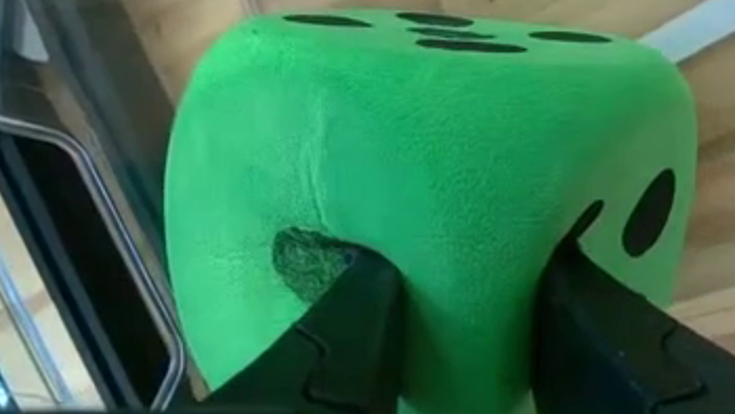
Calculate the distance from point 586,305 to the green die seen at 429,217. 2.2 cm
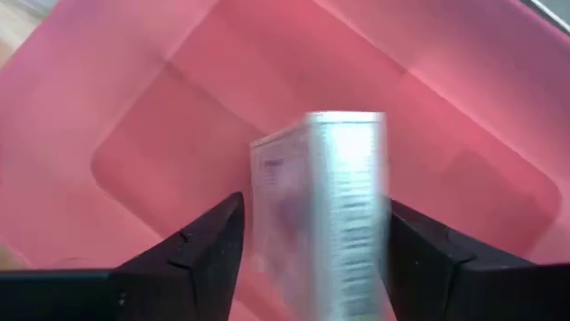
Calculate the distance from point 471,137 to the card pack seen at 323,210. 13.6 cm
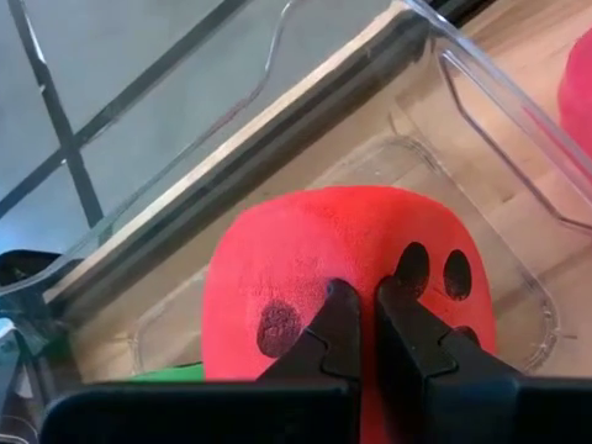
Calculate the distance from the red soft die seen at 301,271 to point 380,130. 14.5 cm
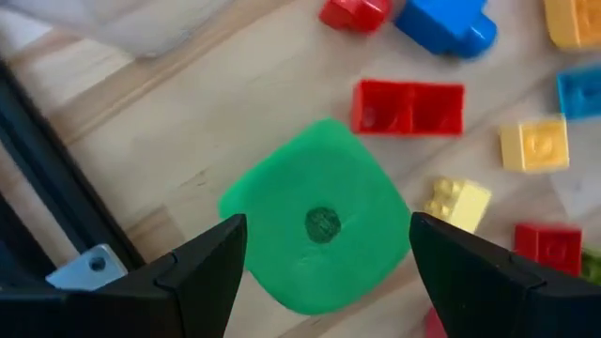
Calculate the distance from point 115,224 to the die seen at 319,225. 15.5 cm
